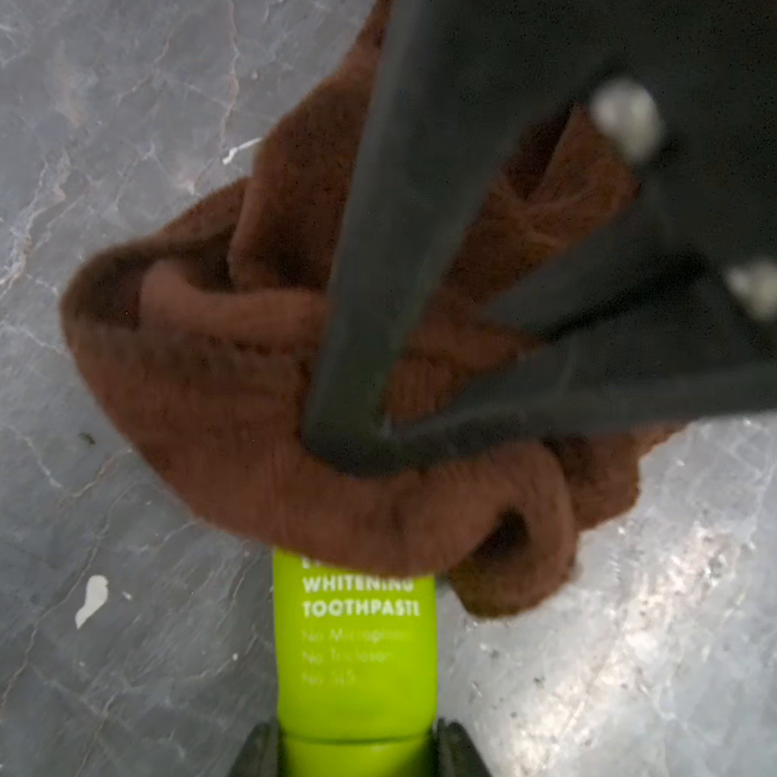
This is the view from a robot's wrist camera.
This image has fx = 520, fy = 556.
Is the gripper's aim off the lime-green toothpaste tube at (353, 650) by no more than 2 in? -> Yes.
